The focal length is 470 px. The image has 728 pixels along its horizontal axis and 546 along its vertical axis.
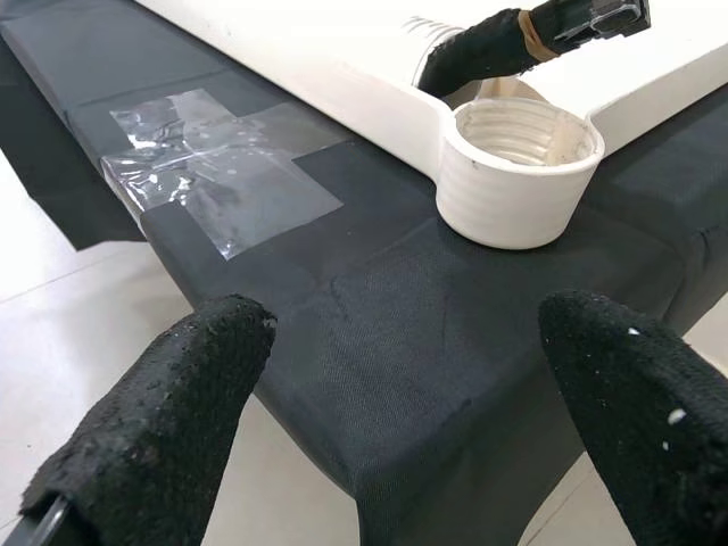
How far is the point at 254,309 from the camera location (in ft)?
0.31

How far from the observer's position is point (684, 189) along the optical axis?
23.6 cm

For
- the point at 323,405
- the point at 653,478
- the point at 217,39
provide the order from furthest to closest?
the point at 217,39
the point at 323,405
the point at 653,478

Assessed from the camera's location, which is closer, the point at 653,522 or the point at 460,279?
the point at 653,522

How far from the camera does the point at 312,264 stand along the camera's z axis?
191 millimetres

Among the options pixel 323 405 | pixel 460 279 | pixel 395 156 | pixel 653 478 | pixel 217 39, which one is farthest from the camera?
pixel 217 39

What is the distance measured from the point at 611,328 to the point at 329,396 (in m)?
0.09

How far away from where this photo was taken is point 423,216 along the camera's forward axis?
21.7cm

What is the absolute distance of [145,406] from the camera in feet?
0.20

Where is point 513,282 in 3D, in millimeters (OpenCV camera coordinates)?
(59, 3, 188)

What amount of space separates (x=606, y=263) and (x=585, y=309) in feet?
0.43

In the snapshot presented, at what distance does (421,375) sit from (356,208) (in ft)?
0.31

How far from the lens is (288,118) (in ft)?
0.91

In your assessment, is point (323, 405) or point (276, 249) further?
point (276, 249)

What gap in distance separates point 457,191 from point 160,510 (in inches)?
6.53

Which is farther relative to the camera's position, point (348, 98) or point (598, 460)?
point (348, 98)

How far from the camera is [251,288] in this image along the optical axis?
7.10 inches

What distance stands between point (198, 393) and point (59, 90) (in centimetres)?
32.0

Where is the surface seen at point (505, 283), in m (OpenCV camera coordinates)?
(0.056, 0.004, 0.188)

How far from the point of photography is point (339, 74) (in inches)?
10.19

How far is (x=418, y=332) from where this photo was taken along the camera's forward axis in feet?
0.55

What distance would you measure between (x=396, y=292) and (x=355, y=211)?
2.12 inches

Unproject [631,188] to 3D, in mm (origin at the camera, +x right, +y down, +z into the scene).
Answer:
(134, -44, 236)
